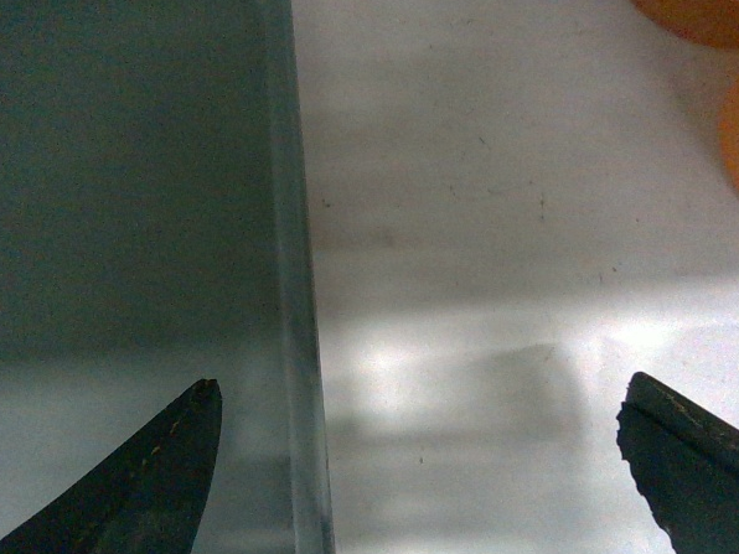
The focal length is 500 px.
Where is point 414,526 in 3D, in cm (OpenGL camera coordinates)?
(1.0, -5.4, -10.7)

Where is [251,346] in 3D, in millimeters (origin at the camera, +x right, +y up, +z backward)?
(-26, -15, -109)

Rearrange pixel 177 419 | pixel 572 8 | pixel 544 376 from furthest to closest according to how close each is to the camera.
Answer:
pixel 572 8 > pixel 544 376 > pixel 177 419

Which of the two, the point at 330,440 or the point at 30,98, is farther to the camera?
the point at 30,98

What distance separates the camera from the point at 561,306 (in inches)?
4.39

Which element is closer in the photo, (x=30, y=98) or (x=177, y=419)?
(x=177, y=419)

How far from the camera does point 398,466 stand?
11.0 cm

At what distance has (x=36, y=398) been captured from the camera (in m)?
0.11

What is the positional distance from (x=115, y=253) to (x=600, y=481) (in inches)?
4.84

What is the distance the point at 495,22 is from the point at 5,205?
0.14 metres

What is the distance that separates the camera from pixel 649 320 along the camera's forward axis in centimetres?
10.9

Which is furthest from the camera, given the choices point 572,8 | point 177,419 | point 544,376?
point 572,8

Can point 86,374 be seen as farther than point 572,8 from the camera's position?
No

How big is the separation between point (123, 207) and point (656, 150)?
132 millimetres

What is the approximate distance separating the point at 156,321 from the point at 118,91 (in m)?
0.07

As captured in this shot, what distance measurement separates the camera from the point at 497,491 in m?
0.11

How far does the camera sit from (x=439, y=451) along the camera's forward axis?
0.11 meters

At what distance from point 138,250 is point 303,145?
48 millimetres

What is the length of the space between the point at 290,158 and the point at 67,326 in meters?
0.07

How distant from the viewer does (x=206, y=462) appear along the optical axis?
0.308 feet

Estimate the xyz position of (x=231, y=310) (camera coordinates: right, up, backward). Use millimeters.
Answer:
(-31, -8, -112)

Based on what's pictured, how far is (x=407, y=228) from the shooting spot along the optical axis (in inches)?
4.62

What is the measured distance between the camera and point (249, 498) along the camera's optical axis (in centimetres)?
9.9
